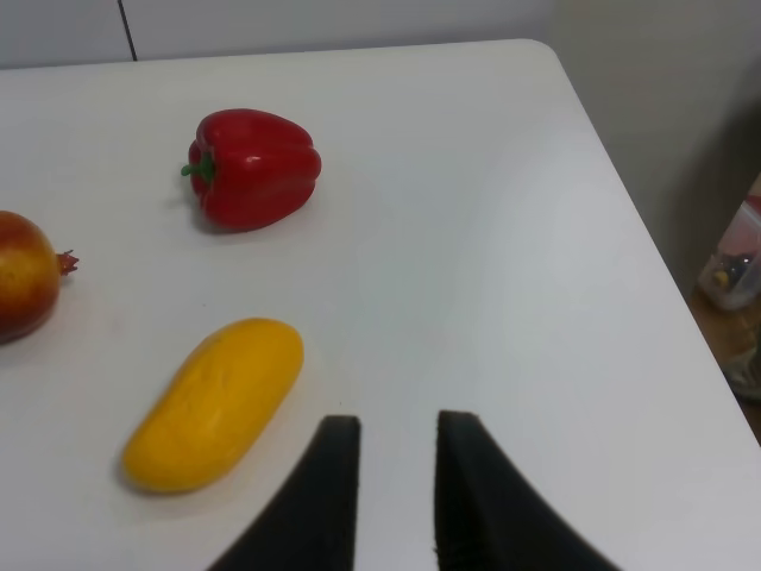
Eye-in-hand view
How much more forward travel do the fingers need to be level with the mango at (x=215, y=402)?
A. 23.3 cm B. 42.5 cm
A
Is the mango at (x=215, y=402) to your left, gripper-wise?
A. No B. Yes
B
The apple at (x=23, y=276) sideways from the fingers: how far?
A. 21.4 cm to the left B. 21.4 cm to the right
A
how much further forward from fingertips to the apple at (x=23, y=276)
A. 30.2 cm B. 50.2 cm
A
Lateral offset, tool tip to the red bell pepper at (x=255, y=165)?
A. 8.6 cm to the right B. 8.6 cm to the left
B
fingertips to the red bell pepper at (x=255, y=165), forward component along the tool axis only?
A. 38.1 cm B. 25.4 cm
A
